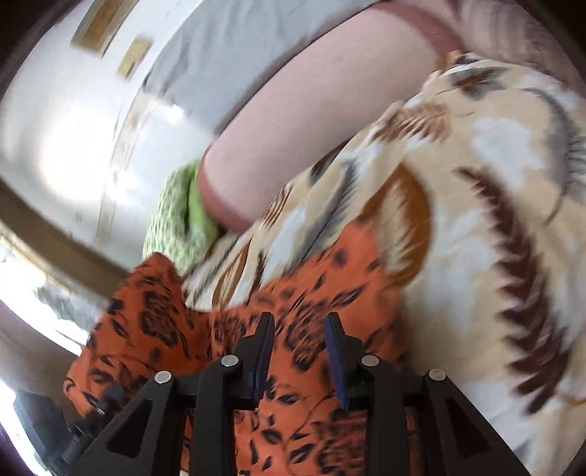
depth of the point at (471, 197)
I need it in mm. The point at (471, 197) sits about 155mm away.
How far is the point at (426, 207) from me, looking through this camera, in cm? I'd estimate 19.2cm.
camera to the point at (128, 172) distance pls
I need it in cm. Close to 70.3cm.
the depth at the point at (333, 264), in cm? 22.3cm from the camera.
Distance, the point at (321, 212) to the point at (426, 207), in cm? It comes to 15.3cm.
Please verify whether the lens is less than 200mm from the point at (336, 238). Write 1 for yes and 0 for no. 0
